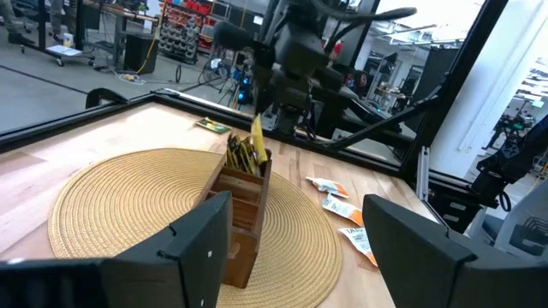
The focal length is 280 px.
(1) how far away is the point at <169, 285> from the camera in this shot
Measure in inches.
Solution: 2.1 inches
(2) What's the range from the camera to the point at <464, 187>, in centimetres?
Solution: 82.4 centimetres
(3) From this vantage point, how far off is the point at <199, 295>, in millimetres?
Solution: 70 millimetres
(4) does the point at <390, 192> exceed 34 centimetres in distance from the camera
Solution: yes
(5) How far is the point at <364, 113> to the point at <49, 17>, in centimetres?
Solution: 421.1 centimetres
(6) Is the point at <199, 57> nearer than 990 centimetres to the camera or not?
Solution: yes
